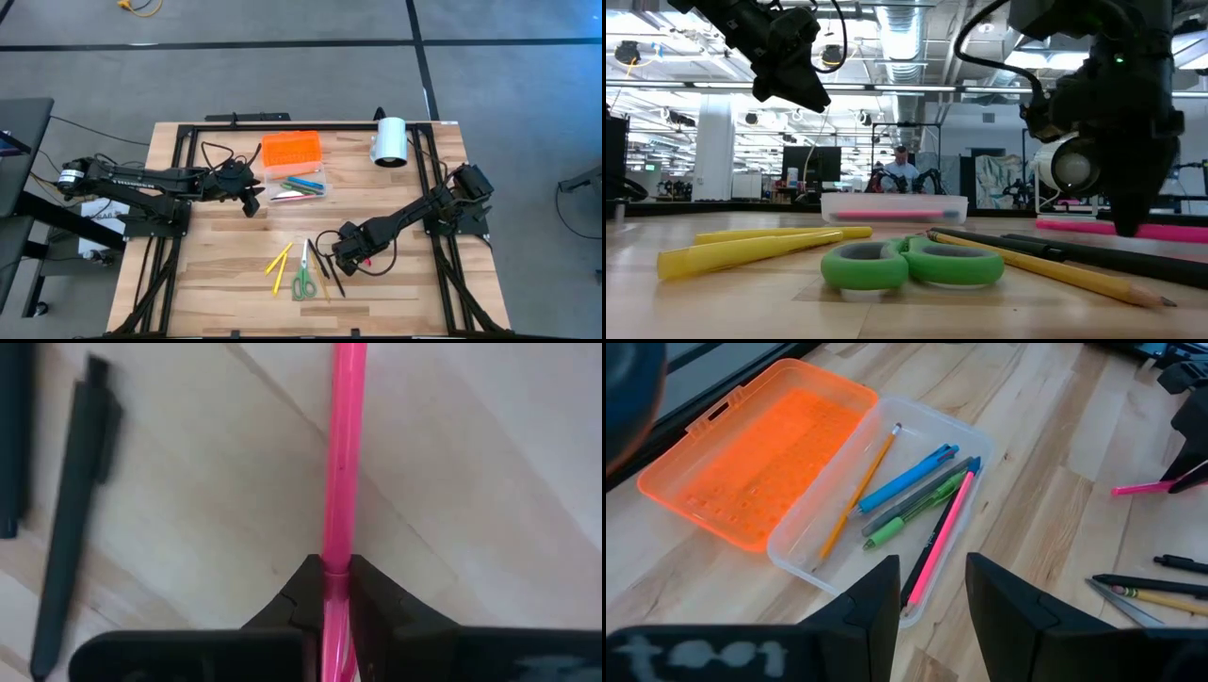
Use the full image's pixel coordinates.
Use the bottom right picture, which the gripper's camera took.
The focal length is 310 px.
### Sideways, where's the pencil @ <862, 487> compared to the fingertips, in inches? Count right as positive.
-2.3

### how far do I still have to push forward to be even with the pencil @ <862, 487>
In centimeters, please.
19.8

